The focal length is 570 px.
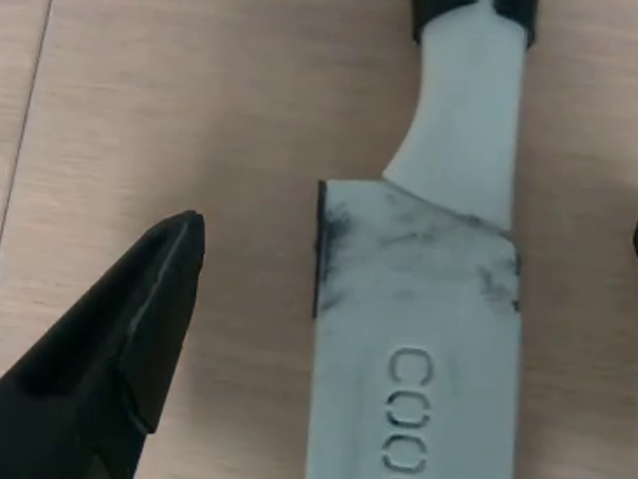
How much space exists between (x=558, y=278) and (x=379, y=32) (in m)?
0.08

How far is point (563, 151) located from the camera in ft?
0.49

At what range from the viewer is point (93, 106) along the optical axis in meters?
0.17

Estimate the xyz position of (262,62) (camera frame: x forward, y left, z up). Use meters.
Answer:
(0.165, 0.016, 0.050)

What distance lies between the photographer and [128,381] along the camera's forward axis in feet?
0.30

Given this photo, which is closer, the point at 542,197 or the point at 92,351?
the point at 92,351

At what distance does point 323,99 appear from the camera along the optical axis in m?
0.16

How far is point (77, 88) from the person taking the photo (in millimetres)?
172

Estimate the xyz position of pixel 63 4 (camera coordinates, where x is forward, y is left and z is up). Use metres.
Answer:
(0.175, 0.073, 0.068)

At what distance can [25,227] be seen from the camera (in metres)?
0.17

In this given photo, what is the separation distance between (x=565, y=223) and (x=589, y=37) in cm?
5.3

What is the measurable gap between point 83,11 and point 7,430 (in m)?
0.14

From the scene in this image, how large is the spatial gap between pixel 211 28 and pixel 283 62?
0.02 metres

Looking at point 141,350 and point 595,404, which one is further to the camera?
point 595,404

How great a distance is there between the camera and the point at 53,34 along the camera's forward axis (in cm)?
17.5

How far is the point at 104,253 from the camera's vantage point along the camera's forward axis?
0.17 m

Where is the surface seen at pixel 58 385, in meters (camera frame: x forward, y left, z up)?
(0.088, 0.037, -0.021)

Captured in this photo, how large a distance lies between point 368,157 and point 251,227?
38mm

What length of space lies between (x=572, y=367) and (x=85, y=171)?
14.5 centimetres

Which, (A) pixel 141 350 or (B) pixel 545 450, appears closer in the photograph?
(A) pixel 141 350

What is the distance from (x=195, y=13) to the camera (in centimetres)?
16.9
